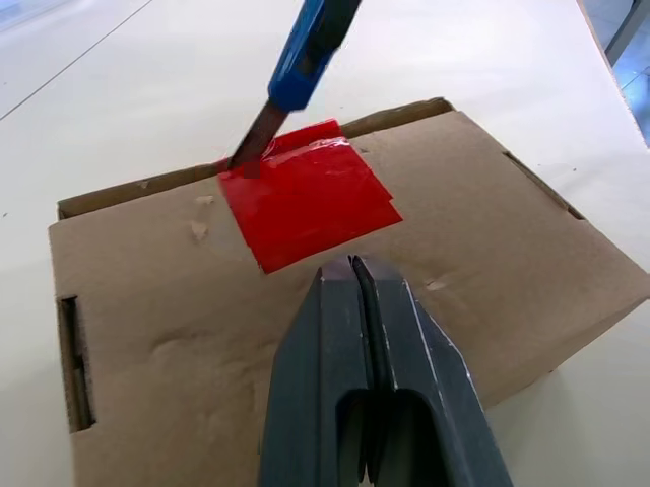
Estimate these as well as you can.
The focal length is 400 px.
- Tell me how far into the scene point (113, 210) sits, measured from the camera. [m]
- Depth: 0.119 metres.
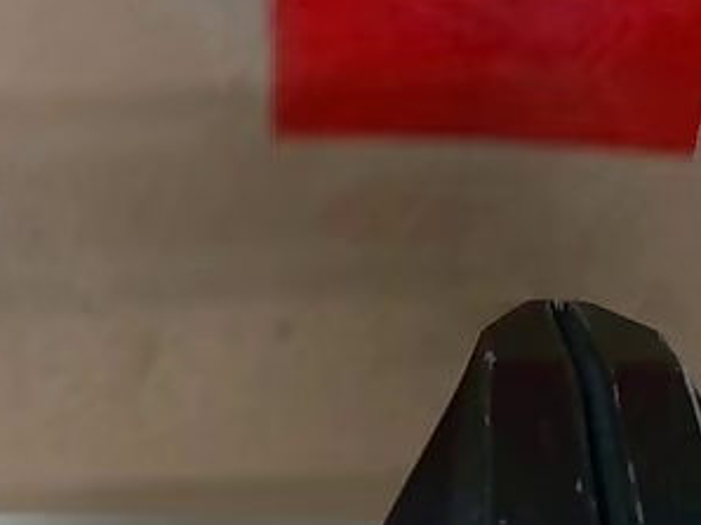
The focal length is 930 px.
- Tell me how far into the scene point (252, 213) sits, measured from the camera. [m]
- Depth: 0.097 metres.
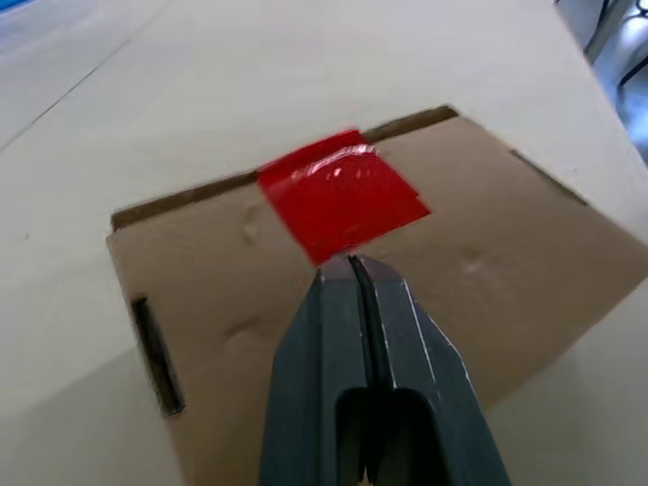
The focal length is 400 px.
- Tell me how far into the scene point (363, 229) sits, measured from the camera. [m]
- Depth: 0.123 metres.
